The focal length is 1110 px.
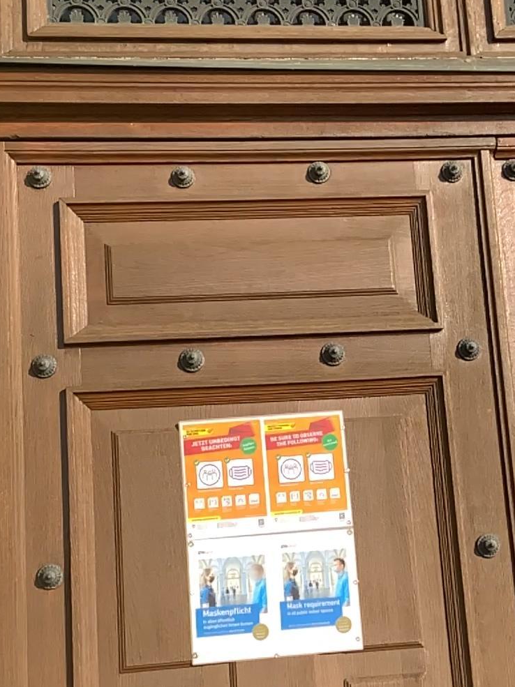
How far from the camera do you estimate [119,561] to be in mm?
2736

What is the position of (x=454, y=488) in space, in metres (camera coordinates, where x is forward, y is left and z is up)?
(2.83, -0.51, -0.37)

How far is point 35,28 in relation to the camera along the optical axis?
296cm

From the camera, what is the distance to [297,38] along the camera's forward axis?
3.02 metres

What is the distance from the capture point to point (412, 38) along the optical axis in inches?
121

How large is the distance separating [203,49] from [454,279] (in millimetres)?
898

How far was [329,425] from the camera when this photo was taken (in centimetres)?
285

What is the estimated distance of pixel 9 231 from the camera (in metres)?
2.86

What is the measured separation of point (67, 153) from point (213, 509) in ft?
3.25

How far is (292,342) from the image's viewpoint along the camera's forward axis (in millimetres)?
2884

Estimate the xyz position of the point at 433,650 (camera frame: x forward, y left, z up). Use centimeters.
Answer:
(276, -44, -77)

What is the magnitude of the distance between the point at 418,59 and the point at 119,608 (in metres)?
1.65

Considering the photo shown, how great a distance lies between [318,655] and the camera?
8.95 ft

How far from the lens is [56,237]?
9.51ft

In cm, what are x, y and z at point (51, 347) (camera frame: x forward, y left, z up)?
(284, 52, -1)
